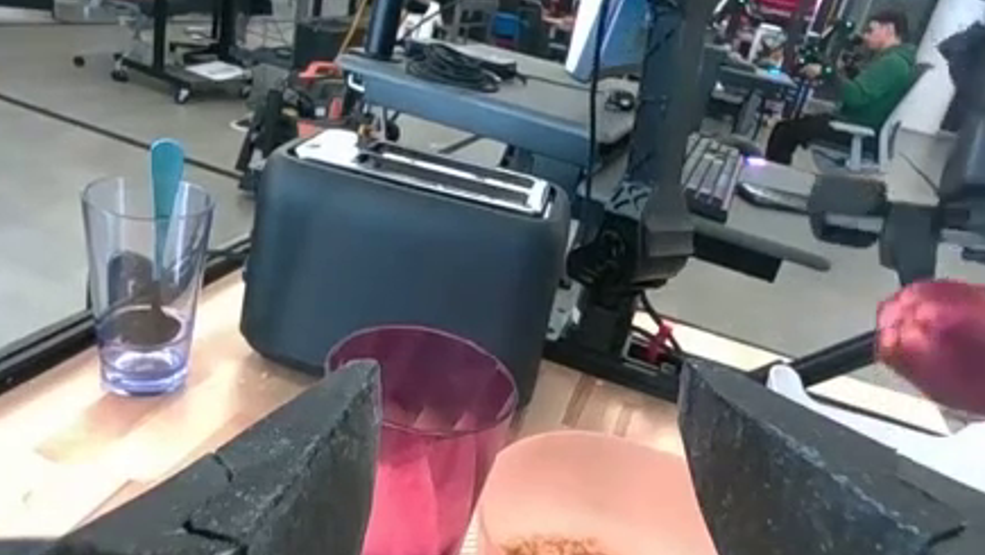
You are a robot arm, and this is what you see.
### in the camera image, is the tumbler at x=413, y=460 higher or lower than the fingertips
Lower

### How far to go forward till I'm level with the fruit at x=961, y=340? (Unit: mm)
212 mm

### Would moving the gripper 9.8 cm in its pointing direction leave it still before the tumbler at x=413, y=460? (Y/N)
Y

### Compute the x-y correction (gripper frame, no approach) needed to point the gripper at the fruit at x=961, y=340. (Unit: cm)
Right by 22 cm, then down by 10 cm

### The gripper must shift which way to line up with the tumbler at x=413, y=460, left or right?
Left

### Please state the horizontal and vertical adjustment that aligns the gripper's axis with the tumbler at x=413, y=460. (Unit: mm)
Left by 33 mm, then down by 129 mm

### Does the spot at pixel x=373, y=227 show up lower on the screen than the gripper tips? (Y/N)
N

